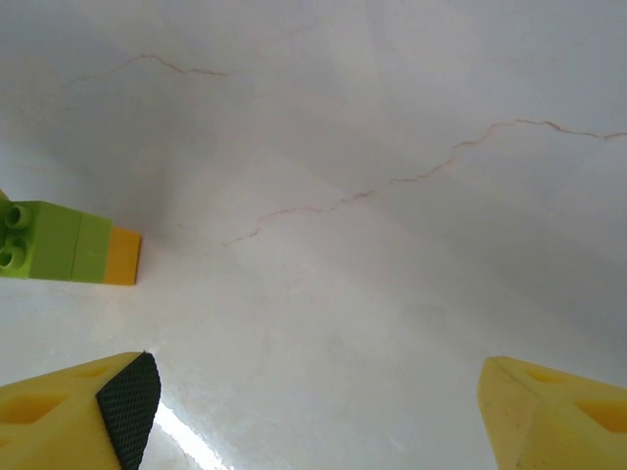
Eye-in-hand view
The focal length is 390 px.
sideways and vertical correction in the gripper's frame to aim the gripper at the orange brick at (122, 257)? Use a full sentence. It's 108 mm left and 35 mm down in the gripper's frame.
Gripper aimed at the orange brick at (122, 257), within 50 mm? no
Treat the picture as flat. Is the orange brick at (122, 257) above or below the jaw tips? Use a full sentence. In the picture, the orange brick at (122, 257) is above the jaw tips.
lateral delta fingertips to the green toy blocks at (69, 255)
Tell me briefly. That's 112 mm left.
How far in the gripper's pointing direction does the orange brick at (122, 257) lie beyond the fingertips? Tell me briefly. About 117 mm, forward only.
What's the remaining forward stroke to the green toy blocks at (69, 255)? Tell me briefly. 81 mm along the approach axis.
